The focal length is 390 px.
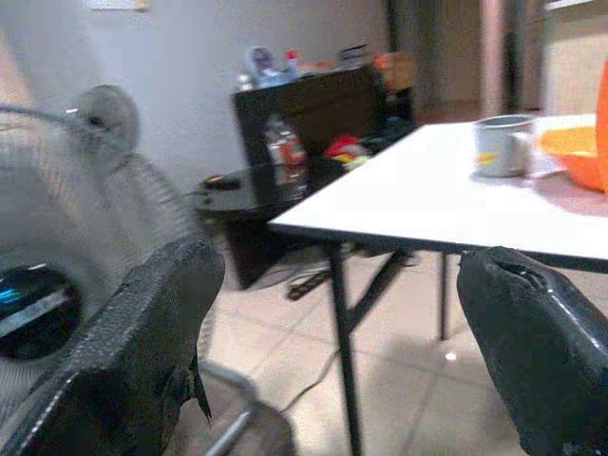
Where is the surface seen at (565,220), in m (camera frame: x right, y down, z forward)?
(0.288, -0.008, 0.429)

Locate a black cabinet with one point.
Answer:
(305, 104)

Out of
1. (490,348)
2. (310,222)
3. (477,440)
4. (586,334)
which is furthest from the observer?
(477,440)

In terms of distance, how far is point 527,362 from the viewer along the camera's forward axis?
0.235 ft

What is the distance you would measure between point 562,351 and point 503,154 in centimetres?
55.9

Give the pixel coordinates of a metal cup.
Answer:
(501, 144)

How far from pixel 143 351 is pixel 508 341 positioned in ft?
0.22

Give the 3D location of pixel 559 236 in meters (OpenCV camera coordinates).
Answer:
(0.265, 0.008, 0.405)

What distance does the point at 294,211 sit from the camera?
62.4cm

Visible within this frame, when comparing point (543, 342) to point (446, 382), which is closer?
point (543, 342)

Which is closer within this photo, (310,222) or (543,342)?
(543,342)

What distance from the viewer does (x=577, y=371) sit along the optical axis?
0.06 m

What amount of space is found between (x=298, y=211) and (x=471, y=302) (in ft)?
1.75

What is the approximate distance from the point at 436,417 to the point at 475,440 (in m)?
0.09

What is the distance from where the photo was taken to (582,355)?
0.199ft

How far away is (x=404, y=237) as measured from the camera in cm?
46.8

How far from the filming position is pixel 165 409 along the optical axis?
0.215ft

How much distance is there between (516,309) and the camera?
0.07 metres

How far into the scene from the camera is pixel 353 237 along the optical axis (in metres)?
0.51
